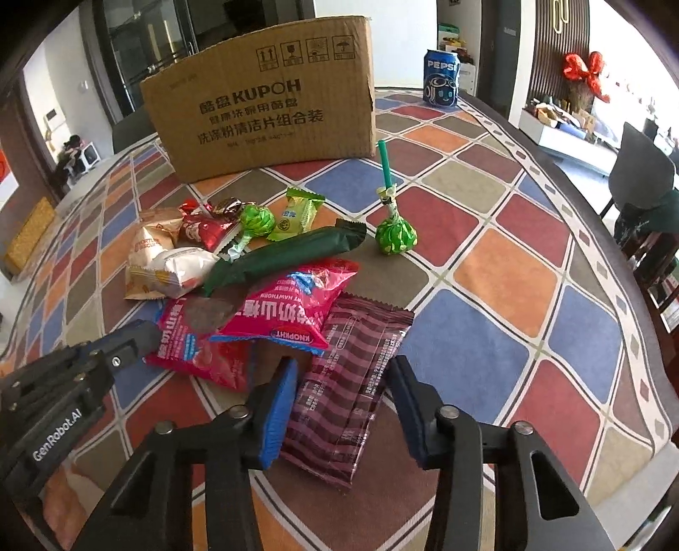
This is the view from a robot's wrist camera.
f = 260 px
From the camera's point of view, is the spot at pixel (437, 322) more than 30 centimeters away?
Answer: no
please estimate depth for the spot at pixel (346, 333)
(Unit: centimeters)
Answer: ~12 centimeters
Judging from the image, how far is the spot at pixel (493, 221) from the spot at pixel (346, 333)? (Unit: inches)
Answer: ~6 inches
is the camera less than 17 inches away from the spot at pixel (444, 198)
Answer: yes
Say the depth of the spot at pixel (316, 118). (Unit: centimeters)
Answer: ~20 centimeters
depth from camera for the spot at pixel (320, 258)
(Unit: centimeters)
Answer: ~14 centimeters
